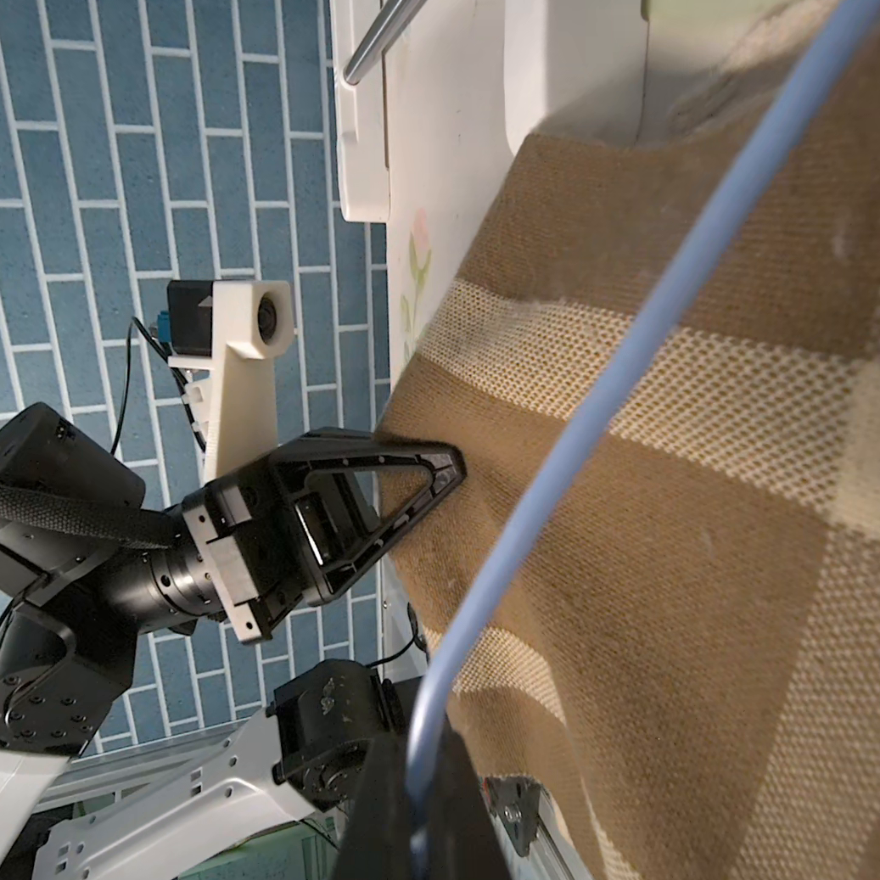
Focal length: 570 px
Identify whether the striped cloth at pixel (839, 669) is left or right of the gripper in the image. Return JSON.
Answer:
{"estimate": "right"}
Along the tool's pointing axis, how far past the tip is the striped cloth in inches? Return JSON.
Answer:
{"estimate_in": 0.5}
